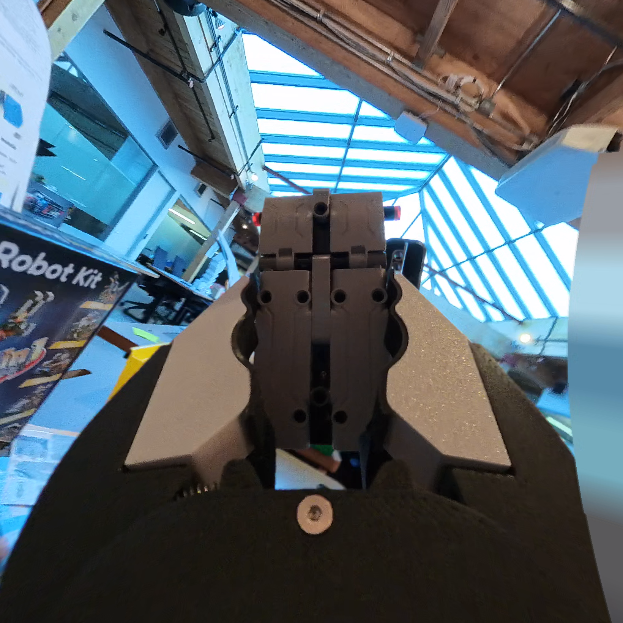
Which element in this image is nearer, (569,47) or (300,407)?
(300,407)

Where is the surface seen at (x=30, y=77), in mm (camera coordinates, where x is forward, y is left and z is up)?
(342, 309, 258)

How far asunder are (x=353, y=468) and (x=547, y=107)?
3075 millimetres

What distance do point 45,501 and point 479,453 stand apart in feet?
0.272

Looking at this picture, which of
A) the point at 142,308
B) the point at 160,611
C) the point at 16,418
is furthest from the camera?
the point at 142,308

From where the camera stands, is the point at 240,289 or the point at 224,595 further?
the point at 240,289

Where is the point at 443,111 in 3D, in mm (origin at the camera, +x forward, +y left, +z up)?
(2299, -1044, 1571)

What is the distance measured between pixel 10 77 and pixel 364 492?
19.45 inches

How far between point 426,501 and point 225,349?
0.204 feet

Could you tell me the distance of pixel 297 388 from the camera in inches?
5.09

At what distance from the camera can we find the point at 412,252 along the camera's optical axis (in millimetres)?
309

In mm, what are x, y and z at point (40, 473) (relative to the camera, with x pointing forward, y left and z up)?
(327, 272, -163)

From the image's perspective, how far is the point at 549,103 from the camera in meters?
2.263

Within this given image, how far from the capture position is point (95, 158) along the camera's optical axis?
192.28 inches

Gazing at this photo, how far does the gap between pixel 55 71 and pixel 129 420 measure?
18.461 ft

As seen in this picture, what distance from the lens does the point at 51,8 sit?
2.224m

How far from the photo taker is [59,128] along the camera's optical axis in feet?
13.652

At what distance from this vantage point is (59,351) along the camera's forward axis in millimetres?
318

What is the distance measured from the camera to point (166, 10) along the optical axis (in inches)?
141.57

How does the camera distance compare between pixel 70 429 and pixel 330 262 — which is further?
pixel 70 429

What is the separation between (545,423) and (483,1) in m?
3.010

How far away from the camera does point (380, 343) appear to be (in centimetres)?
12.7

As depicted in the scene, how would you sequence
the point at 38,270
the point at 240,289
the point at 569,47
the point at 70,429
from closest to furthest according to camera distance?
1. the point at 240,289
2. the point at 38,270
3. the point at 70,429
4. the point at 569,47
